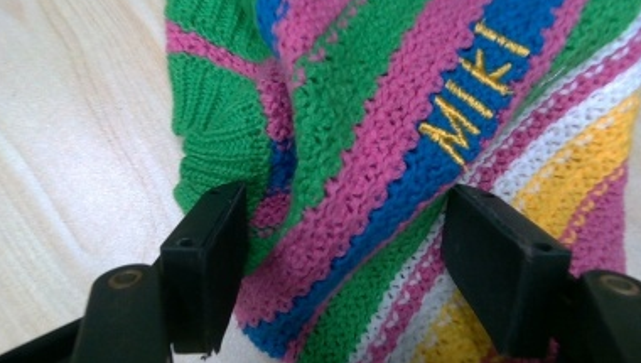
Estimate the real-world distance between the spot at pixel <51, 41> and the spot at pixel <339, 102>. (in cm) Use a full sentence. The actual distance between the spot at pixel <51, 41> and the spot at pixel <339, 102> is close to 11.6 centimeters.
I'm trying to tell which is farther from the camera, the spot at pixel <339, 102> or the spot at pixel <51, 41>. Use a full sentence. In terms of distance to the camera, between the spot at pixel <339, 102> and the spot at pixel <51, 41> the larger belongs to the spot at pixel <51, 41>.
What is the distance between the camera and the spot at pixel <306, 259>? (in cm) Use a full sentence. The spot at pixel <306, 259> appears at a camera distance of 8.3 centimeters.
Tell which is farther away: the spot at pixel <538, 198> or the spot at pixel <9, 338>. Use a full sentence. As for the spot at pixel <538, 198> and the spot at pixel <9, 338>, the farther away is the spot at pixel <9, 338>.
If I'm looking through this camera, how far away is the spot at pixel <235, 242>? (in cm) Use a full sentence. Looking through the camera, the spot at pixel <235, 242> is about 8.1 centimeters away.
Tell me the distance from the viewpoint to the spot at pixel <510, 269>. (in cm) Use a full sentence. The camera sees the spot at pixel <510, 269> at a depth of 6.8 centimeters.
